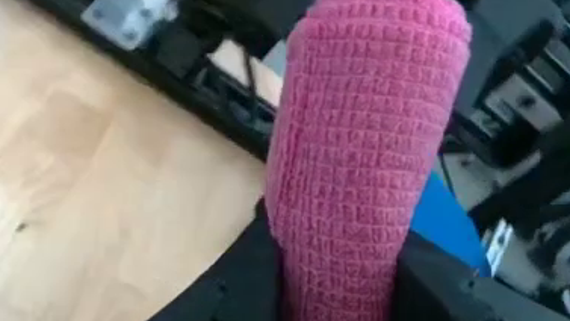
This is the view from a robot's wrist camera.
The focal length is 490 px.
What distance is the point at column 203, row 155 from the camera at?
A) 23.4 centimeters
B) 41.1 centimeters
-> B) 41.1 centimeters
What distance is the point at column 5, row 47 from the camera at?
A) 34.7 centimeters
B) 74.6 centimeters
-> A) 34.7 centimeters
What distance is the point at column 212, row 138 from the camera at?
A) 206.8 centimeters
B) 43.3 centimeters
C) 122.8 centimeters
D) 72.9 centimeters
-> B) 43.3 centimeters
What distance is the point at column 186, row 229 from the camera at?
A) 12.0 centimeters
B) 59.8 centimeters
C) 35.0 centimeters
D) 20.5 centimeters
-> C) 35.0 centimeters
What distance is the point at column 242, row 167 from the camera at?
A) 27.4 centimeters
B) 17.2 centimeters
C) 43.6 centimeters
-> C) 43.6 centimeters
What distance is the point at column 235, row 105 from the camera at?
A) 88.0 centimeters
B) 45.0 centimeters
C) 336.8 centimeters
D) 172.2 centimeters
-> B) 45.0 centimeters
